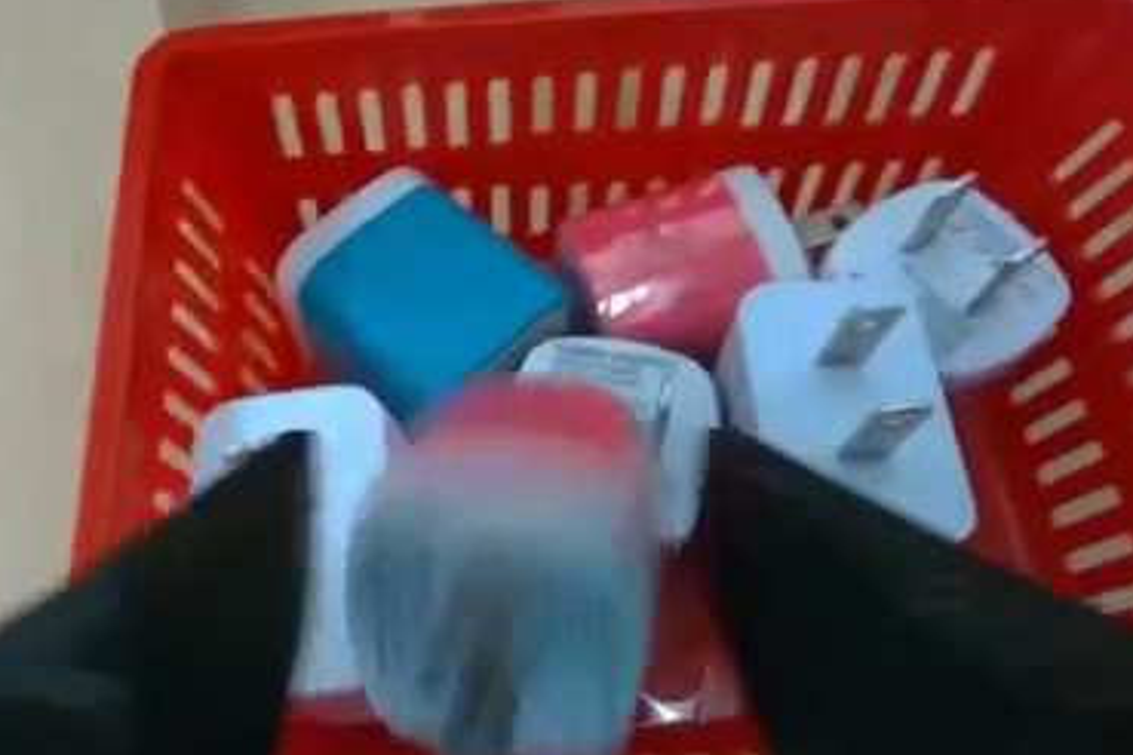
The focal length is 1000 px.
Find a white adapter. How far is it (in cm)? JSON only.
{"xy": [827, 351], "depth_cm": 12.8}
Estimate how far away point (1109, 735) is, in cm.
5.1
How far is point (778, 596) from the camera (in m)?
0.086
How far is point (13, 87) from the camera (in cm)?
22.3
